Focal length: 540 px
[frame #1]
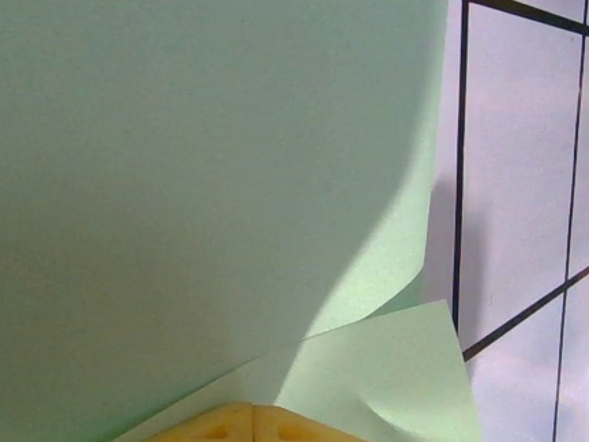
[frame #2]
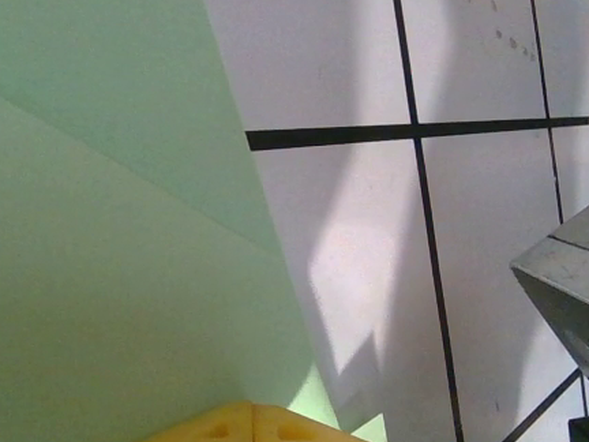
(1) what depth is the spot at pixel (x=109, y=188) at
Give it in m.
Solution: The z-distance from the camera to the spot at pixel (x=109, y=188) is 0.077 m.
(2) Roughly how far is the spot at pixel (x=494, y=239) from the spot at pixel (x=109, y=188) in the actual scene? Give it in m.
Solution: The distance separating the spot at pixel (x=494, y=239) and the spot at pixel (x=109, y=188) is roughly 0.138 m.
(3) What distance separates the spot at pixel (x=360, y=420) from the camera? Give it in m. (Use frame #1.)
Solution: The range from the camera to the spot at pixel (x=360, y=420) is 0.112 m.
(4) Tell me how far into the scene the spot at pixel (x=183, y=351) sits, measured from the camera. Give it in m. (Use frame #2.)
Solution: The spot at pixel (x=183, y=351) lies at roughly 0.084 m from the camera.
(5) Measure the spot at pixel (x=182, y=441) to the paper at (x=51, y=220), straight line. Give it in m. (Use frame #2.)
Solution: A straight line from the spot at pixel (x=182, y=441) to the paper at (x=51, y=220) would be 0.036 m long.
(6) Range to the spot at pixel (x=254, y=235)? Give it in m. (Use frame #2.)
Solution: In camera coordinates, the spot at pixel (x=254, y=235) has a depth of 0.101 m.
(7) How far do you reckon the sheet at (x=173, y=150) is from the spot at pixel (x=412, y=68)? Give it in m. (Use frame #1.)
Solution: Measured point to point, the sheet at (x=173, y=150) and the spot at pixel (x=412, y=68) are 0.070 m apart.
